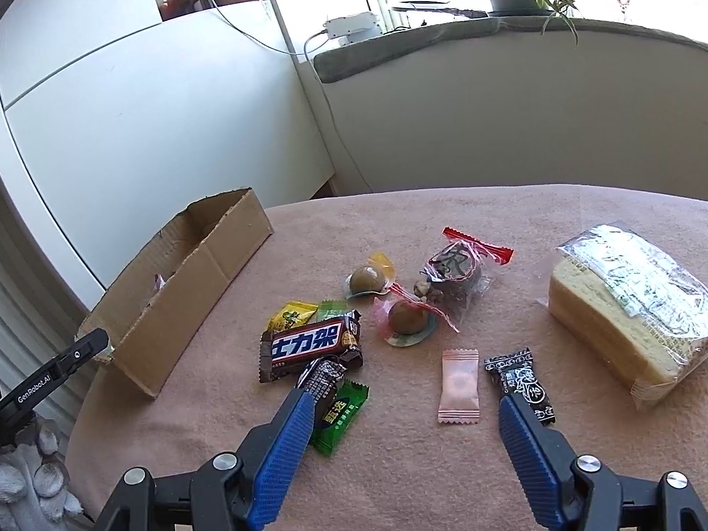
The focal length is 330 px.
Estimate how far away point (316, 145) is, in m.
0.730
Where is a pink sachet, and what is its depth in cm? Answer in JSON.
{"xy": [459, 399], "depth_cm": 17.6}
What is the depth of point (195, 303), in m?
0.280
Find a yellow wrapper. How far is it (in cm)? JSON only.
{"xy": [295, 314], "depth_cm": 25.2}
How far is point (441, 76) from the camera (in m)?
0.543
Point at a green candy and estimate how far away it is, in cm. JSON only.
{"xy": [327, 433], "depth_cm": 17.7}
